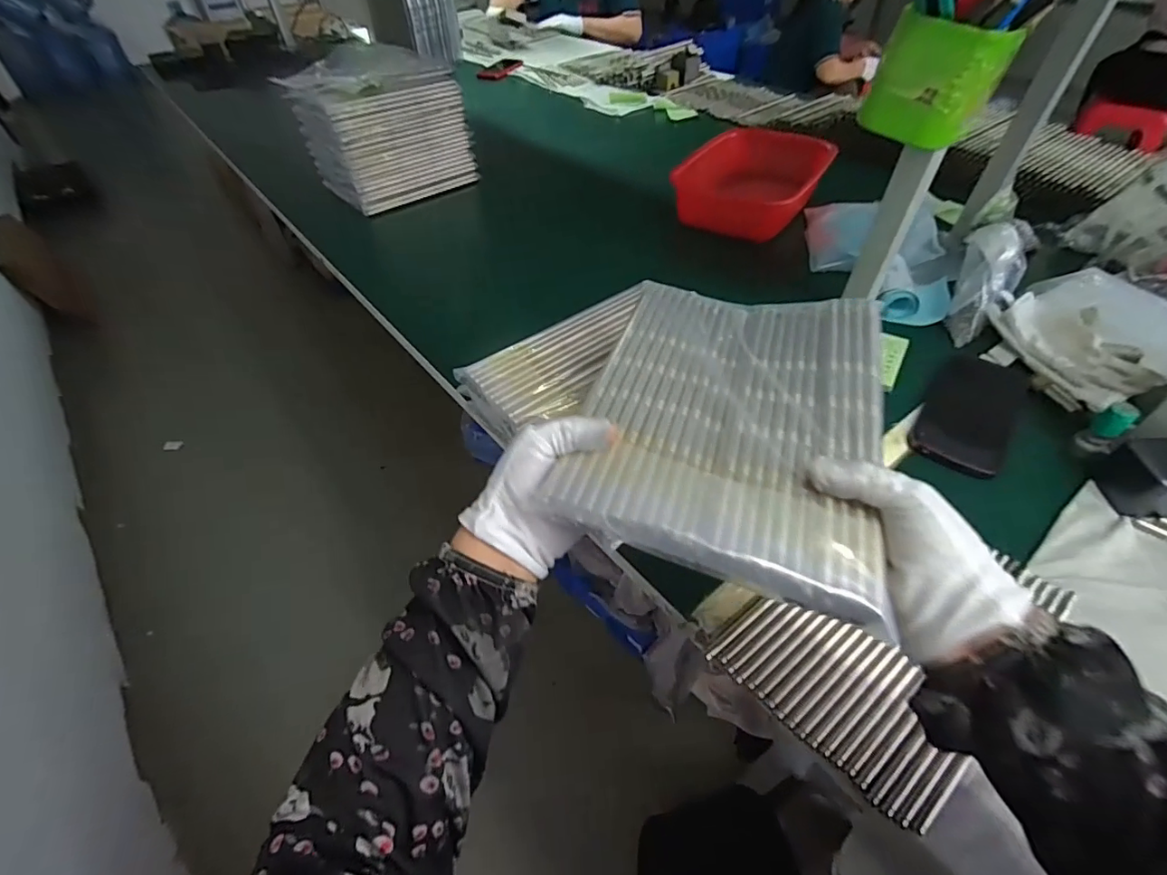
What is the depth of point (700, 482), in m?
0.323
